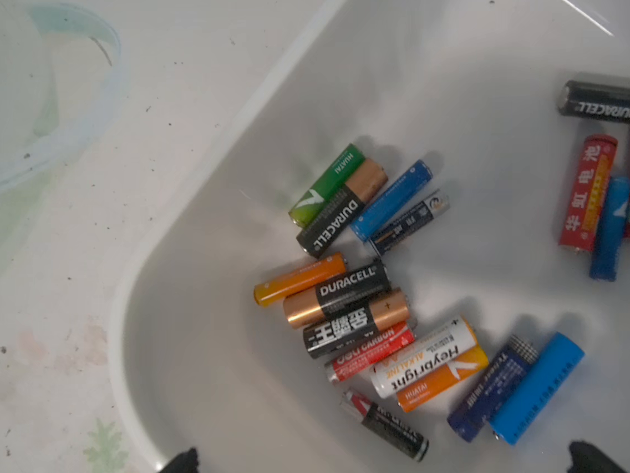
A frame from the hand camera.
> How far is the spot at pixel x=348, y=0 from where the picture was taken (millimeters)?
129 millimeters.
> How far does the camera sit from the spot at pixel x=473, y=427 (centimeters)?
15.8 centimeters.
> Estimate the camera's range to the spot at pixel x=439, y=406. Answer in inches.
6.7 inches.
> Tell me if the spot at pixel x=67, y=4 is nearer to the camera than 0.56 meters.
Yep.
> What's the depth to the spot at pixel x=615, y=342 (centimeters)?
15.4 centimeters.
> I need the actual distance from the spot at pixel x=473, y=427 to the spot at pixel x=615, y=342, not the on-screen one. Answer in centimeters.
7.6 centimeters.
